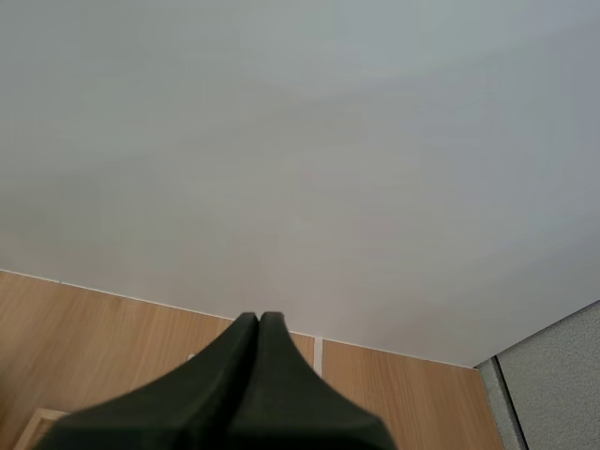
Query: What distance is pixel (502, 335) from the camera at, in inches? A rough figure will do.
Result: approx. 19 in
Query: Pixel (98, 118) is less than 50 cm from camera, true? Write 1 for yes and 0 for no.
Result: 1
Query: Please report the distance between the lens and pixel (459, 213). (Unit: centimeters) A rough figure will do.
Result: approx. 32 cm
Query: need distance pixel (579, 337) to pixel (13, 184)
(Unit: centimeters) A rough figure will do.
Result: approx. 63 cm
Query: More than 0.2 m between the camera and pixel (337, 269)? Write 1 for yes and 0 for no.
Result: 1
